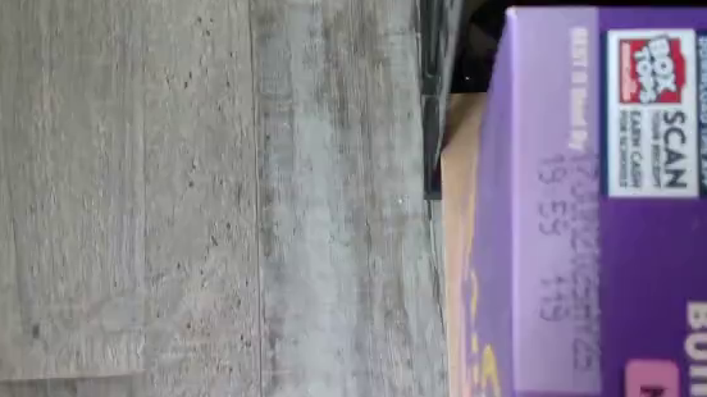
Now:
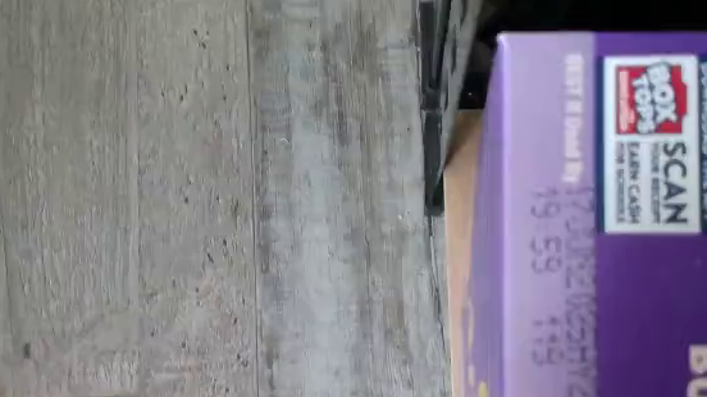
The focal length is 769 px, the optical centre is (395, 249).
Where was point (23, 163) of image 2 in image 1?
[32, 148]
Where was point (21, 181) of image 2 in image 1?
[29, 166]
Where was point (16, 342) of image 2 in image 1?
[25, 323]
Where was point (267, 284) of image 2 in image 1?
[269, 267]
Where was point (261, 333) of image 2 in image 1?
[264, 315]
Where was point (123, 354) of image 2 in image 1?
[130, 334]
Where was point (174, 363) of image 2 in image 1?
[180, 343]
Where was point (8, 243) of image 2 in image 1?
[17, 227]
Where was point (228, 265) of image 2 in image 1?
[232, 248]
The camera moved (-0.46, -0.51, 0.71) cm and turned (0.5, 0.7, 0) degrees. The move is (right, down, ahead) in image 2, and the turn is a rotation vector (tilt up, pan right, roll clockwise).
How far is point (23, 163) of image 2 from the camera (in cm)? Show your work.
In image 1: (32, 148)
Lens distortion: small
Without the rotation = (32, 148) rotated by (-0.5, -0.7, 0) degrees = (21, 154)
Disparity in y = 154 − 163 = -9 px, too small to triangulate
Depth by eye ≈ 38.6 cm
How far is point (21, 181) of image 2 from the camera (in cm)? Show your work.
In image 1: (29, 166)
Lens distortion: small
Without the rotation = (29, 166) rotated by (-0.5, -0.7, 0) degrees = (18, 172)
Disparity in y = 172 − 181 = -9 px, too small to triangulate
Depth by eye ≈ 38.5 cm
